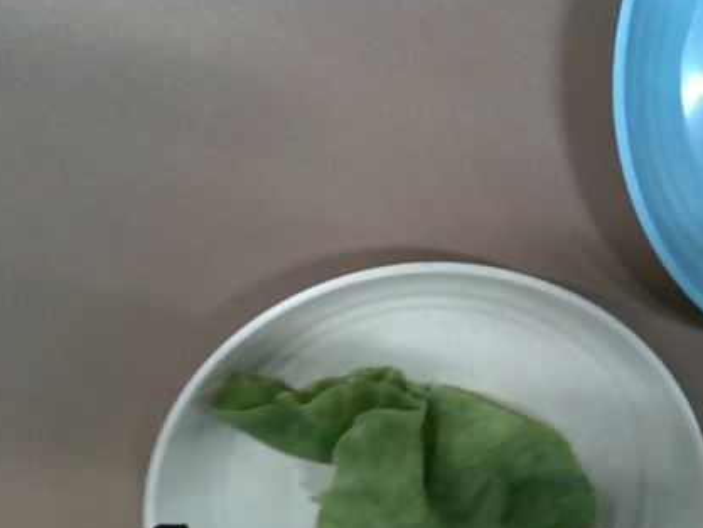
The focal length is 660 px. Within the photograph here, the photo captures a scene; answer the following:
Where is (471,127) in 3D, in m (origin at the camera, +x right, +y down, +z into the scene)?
(0.040, -0.045, 0.215)

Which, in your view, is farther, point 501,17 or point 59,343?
point 59,343

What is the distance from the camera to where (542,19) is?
0.206m

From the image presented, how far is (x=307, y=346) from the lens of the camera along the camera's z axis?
22.3 cm

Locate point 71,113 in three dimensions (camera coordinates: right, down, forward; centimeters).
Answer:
(-8.9, -4.8, 22.4)

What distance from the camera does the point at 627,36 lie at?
0.177 m

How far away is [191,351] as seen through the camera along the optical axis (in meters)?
0.240

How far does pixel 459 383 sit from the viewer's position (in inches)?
9.00

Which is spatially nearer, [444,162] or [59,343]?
[444,162]

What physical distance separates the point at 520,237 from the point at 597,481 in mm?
97

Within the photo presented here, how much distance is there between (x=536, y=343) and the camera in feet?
0.718

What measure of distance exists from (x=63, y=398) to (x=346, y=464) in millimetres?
109

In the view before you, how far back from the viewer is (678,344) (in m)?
0.226

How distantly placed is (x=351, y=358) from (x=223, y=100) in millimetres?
94

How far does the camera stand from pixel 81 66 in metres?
0.221

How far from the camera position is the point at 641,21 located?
0.603ft

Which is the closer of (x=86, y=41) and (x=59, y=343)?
(x=86, y=41)

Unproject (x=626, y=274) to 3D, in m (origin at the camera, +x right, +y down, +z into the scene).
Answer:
(0.097, 0.003, 0.222)

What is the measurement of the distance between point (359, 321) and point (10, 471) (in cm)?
14.8

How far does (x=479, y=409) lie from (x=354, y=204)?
83 mm
